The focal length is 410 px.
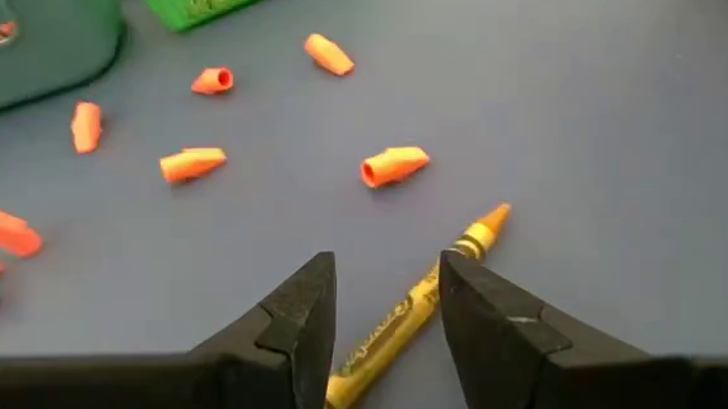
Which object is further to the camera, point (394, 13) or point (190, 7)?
point (190, 7)

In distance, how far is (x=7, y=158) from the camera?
0.21m

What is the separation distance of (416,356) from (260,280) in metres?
0.06

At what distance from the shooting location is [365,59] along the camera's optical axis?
198 millimetres

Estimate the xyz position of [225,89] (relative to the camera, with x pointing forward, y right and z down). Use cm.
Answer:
(20.5, -6.9, -5.7)

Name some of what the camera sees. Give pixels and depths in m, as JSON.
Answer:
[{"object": "yellow-orange crayon", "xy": [412, 297], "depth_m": 0.120}]

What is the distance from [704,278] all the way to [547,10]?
0.445ft

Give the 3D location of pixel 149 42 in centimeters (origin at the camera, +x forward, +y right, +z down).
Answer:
(25.4, -13.4, -10.1)

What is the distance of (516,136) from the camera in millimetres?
152

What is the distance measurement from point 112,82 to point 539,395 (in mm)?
262

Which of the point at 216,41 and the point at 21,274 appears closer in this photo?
the point at 21,274

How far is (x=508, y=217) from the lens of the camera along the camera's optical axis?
0.13 meters

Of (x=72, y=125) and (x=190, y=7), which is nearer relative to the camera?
(x=72, y=125)

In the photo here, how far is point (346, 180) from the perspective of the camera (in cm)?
15.6

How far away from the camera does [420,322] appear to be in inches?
4.64

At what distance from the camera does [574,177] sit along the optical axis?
138 millimetres

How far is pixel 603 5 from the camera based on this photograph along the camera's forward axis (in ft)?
0.61

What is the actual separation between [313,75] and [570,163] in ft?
0.39
